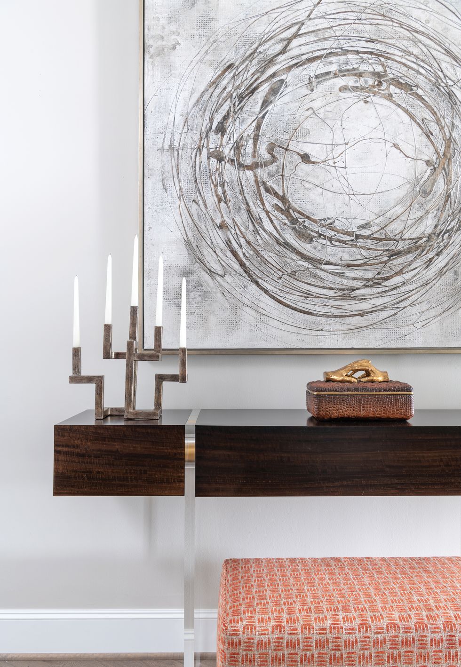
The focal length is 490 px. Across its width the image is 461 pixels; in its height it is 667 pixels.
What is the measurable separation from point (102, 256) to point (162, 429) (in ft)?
2.14

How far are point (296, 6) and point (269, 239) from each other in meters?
0.70

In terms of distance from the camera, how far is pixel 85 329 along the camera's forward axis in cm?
153

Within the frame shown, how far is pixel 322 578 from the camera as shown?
43.4 inches

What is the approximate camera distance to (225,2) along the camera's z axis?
1.47 metres

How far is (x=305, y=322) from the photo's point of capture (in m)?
1.48

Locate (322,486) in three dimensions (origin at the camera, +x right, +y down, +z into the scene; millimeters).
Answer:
(209, 345, 1112)

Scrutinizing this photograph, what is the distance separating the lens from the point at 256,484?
112cm

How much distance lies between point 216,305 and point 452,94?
37.4 inches

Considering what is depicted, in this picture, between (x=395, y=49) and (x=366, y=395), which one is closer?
(x=366, y=395)

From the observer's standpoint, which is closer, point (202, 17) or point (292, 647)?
point (292, 647)

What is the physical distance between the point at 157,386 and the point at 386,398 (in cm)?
56

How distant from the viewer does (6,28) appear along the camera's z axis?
4.93ft

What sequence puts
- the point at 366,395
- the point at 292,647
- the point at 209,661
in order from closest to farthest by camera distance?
the point at 292,647 < the point at 366,395 < the point at 209,661

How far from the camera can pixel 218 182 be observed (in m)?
1.47

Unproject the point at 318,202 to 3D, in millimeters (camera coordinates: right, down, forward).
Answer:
(265, -393, 1479)

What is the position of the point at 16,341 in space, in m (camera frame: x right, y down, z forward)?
(-0.67, 0.03, 1.53)

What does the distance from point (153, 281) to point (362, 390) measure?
69cm

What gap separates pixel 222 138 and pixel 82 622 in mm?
1522

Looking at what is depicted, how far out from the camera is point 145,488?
1122 mm

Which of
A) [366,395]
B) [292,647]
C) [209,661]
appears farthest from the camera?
[209,661]

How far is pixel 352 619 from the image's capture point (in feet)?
3.17

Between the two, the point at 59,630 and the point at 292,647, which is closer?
the point at 292,647
